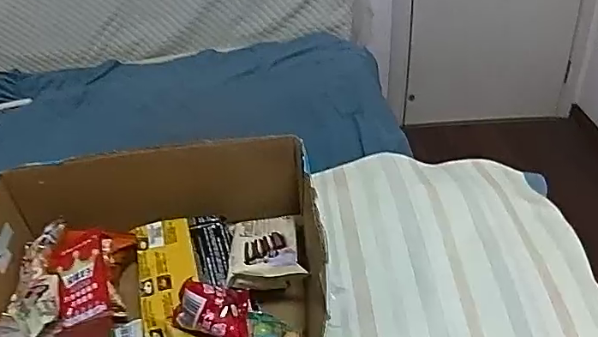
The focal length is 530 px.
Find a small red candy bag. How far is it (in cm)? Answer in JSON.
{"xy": [212, 310], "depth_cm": 42.8}
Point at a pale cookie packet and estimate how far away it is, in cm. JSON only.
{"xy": [268, 255], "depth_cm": 48.3}
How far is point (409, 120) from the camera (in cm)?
203.8
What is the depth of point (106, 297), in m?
0.488
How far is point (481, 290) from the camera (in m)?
0.455
